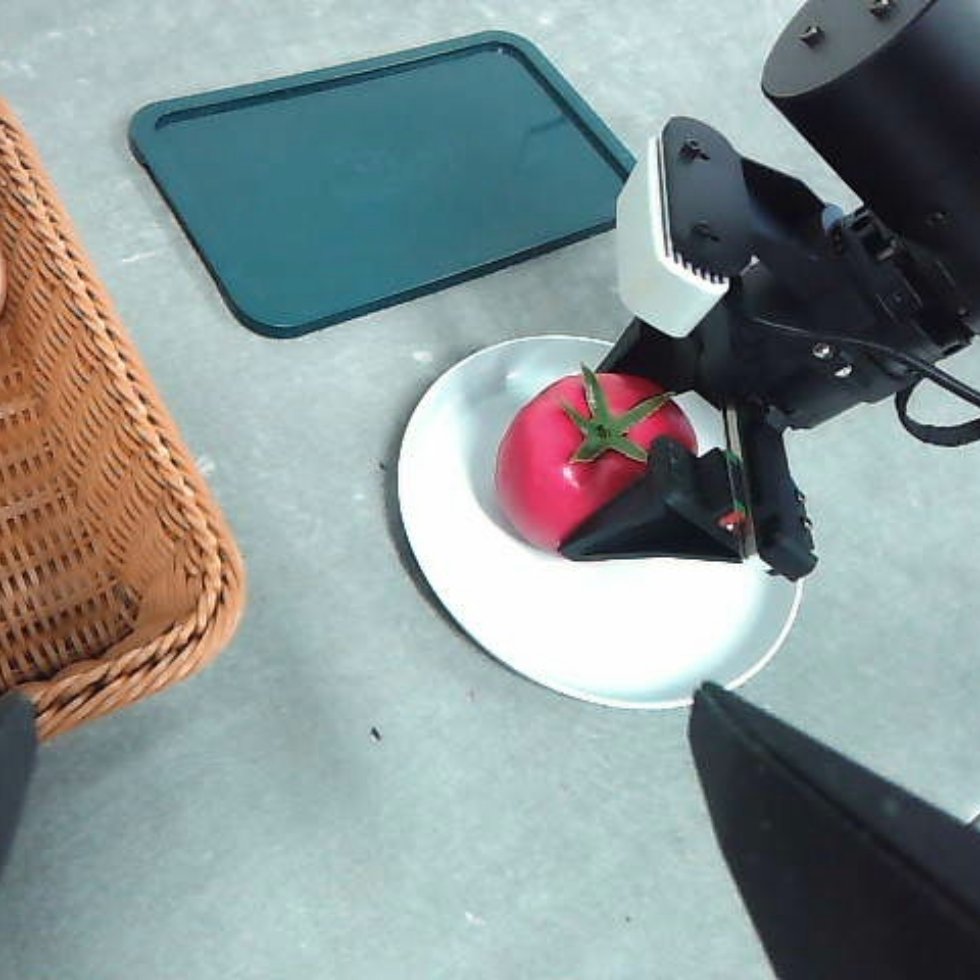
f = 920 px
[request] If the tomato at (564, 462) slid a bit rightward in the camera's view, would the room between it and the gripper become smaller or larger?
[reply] Larger.
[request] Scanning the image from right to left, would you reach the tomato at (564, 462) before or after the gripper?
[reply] Before.
